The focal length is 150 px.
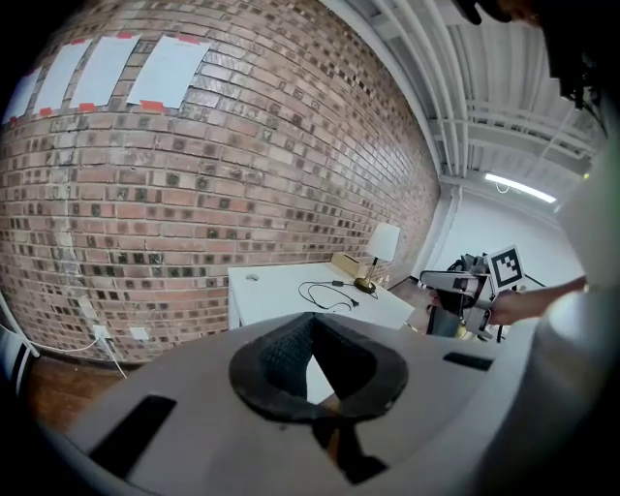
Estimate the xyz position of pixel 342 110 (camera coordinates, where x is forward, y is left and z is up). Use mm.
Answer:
(629, -175, 722)

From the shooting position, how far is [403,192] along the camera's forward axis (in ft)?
4.547

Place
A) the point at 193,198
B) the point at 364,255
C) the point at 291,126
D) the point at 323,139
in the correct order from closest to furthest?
the point at 193,198 → the point at 291,126 → the point at 323,139 → the point at 364,255

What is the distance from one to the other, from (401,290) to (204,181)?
357.4 cm

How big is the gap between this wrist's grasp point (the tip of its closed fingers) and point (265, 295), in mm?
472

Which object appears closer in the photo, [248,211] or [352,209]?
[248,211]

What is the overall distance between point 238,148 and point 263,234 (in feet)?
1.246

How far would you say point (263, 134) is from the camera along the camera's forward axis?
48.9 cm

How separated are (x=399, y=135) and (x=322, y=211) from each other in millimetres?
1078

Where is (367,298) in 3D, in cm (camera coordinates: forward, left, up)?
(68.4, -28.8, -28.3)

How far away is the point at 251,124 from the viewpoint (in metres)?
0.445

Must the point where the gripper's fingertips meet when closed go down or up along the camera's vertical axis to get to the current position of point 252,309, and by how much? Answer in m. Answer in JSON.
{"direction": "down", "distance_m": 0.166}

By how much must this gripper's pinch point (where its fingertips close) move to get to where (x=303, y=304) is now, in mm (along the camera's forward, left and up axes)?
(424, 33, -183)

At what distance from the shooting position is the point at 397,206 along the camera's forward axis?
1413mm

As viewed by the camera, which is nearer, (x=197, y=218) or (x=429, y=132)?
(x=197, y=218)

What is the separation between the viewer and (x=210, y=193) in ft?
1.534

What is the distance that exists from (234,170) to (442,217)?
13.661 ft

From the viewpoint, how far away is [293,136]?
0.558 m

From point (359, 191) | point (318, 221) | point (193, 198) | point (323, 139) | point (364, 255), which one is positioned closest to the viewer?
point (193, 198)

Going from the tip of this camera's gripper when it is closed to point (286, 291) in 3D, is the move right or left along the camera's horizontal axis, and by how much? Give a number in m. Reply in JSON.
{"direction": "left", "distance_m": 0.108}

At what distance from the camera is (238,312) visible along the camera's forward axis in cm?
42.9

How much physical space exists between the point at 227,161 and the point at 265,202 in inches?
9.07

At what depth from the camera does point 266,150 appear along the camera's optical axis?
525 millimetres

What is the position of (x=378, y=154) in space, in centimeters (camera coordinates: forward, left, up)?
(92.5, -49.9, 65.1)

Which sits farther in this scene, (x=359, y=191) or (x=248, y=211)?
(x=359, y=191)

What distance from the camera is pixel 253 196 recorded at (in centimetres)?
56.9

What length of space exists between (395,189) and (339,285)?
44.50 inches
